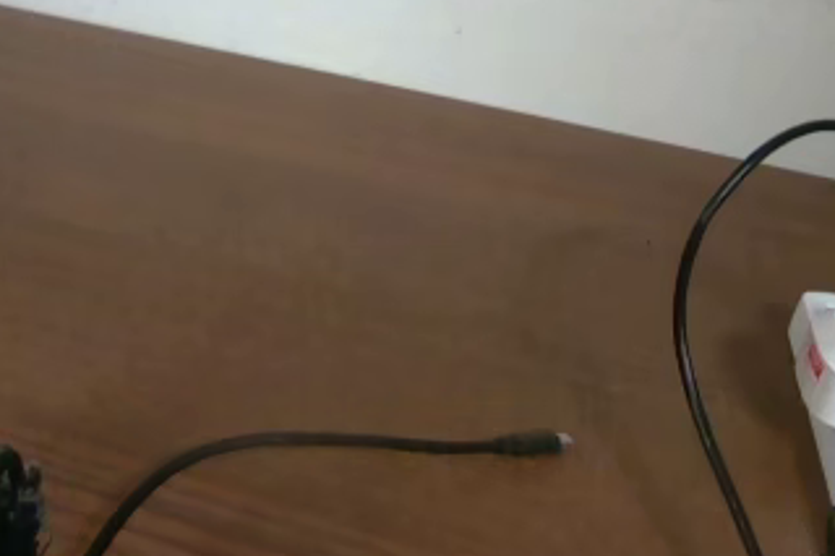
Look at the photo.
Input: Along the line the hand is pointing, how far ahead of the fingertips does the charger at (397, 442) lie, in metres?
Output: 0.187 metres
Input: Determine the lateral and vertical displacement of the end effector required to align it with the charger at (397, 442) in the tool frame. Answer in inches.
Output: Left 0.8 inches and down 6.2 inches
